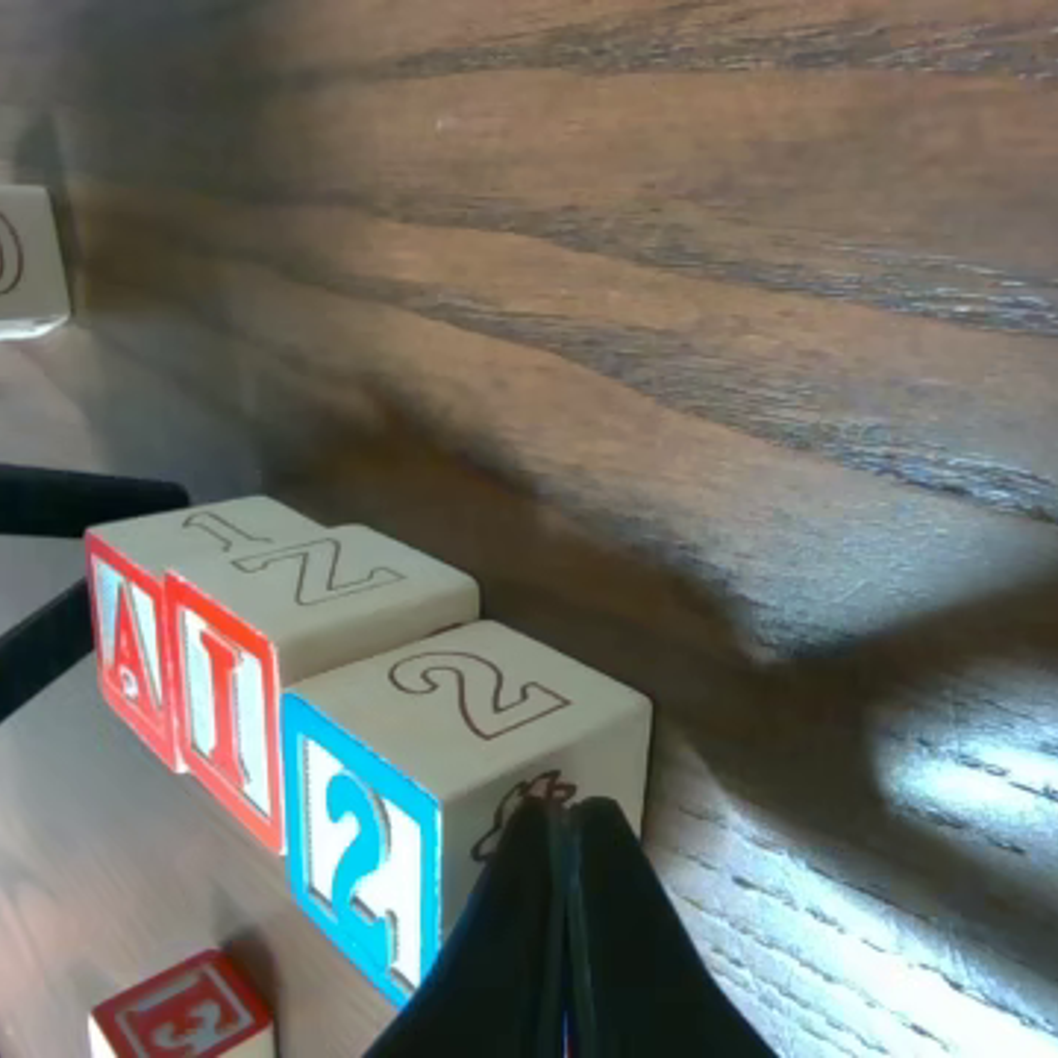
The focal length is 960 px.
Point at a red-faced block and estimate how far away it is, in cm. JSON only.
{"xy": [154, 1012], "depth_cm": 20.6}
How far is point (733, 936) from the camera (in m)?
0.105
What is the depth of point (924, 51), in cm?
7.2
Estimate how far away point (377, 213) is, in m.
0.125
